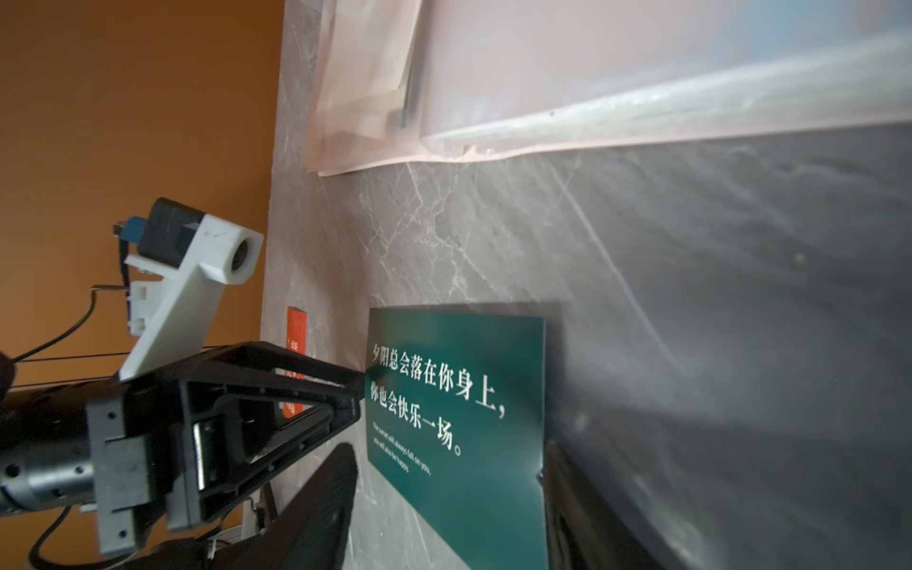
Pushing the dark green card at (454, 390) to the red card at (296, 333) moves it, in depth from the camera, farther
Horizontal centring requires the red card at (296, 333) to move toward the right.
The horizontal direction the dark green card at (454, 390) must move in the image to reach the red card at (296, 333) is left.
